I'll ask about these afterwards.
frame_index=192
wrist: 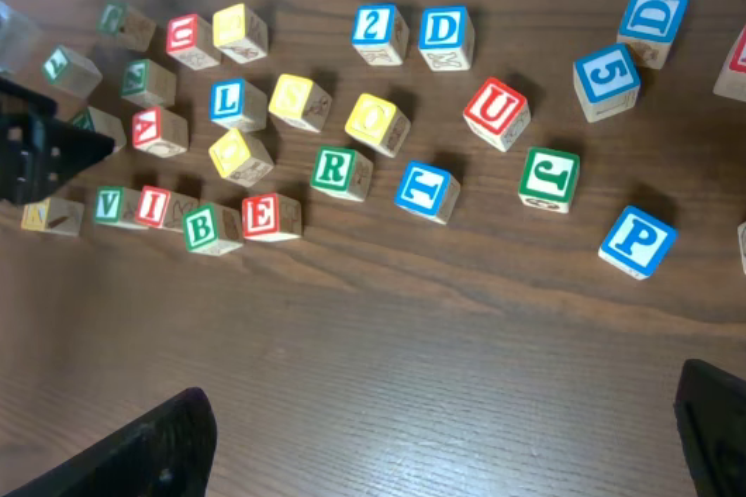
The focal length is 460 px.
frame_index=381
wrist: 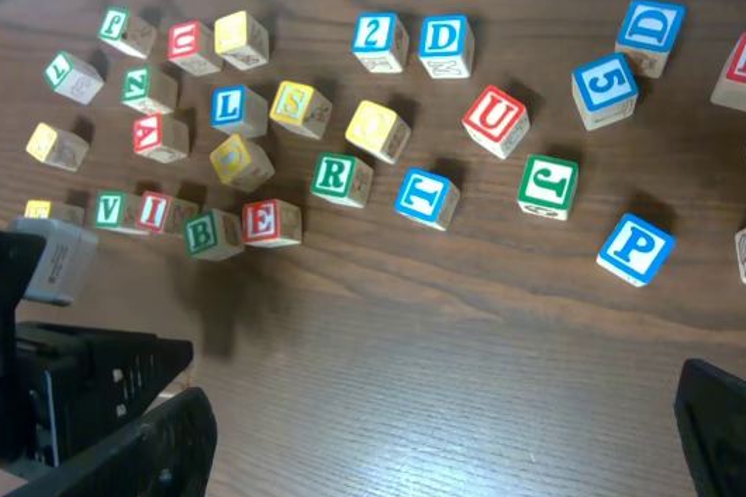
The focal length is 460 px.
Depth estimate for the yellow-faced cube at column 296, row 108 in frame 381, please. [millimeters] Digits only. 333
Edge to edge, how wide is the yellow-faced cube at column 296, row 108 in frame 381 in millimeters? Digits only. 41
